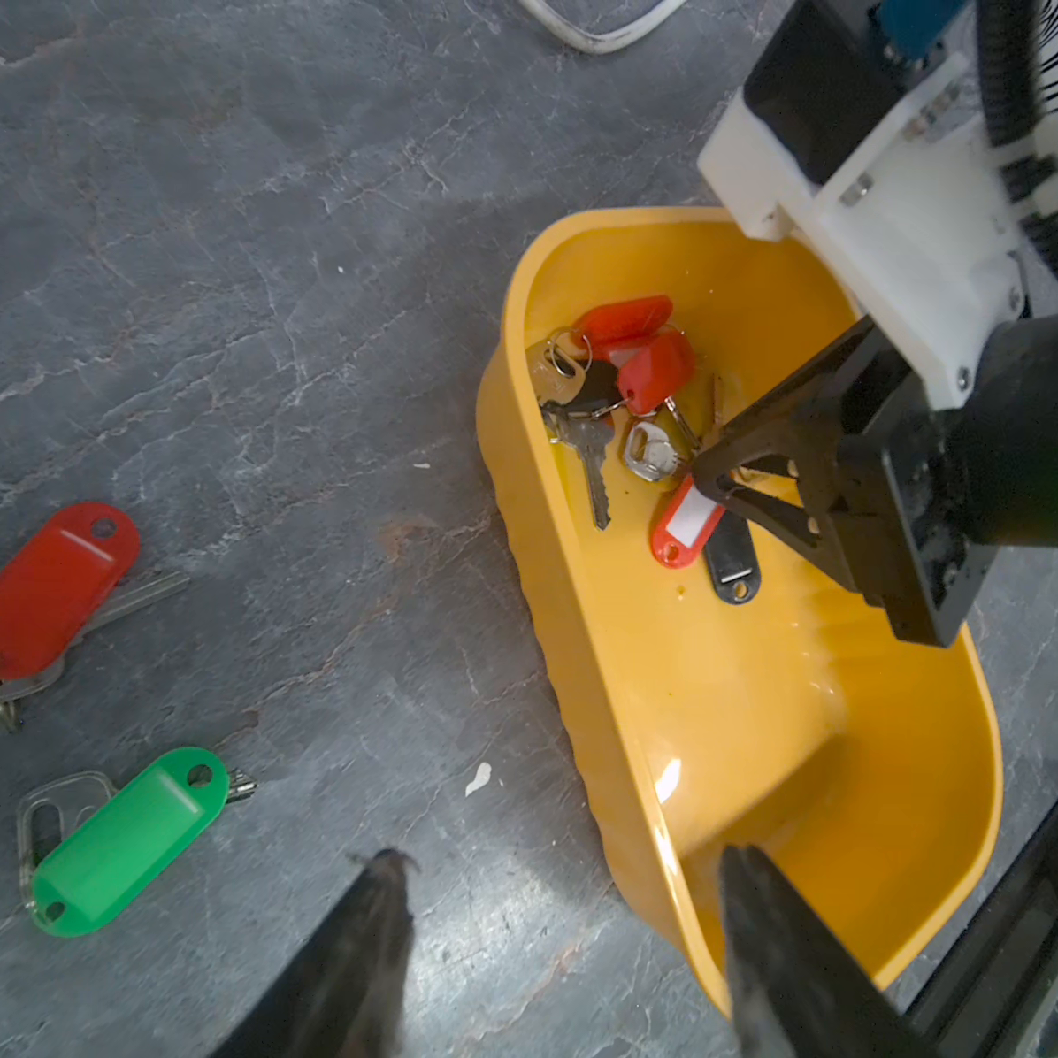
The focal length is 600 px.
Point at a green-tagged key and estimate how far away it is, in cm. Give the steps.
Pixel: (108, 860)
Edges: (97, 810), (159, 873)
Span in pixels = √((159 - 97)² + (873 - 810)²) = 88 px
Real span ≈ 2.2 cm
Depth = focal length · real span / span in pixels = 600 · 2.2 / 88 = 15.0 cm
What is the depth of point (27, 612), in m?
0.155
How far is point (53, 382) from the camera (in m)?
0.170
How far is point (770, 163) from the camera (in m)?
0.147
